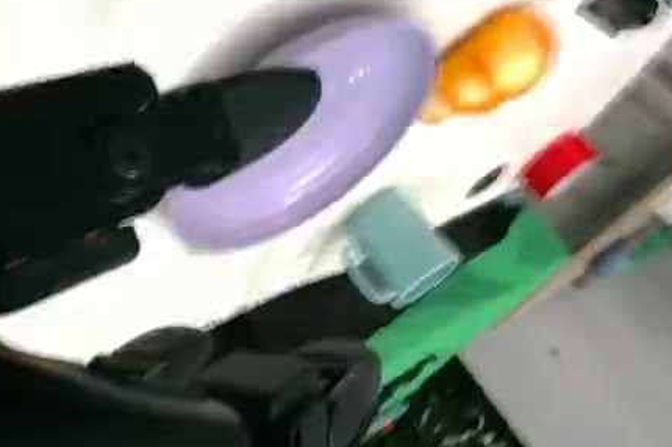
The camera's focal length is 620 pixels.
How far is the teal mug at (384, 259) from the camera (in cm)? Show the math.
Actual span ≈ 9.3 cm
Endpoints: (358, 287), (424, 220)
Apparent span = sqrt((424 - 358)^2 + (287 - 220)^2) = 94 px
Distance from the camera = focal length * actual span / apparent span = 620 * 9.3 / 94 = 61.3 cm
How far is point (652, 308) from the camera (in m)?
2.735
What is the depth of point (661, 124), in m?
1.823
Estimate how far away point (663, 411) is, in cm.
253.4
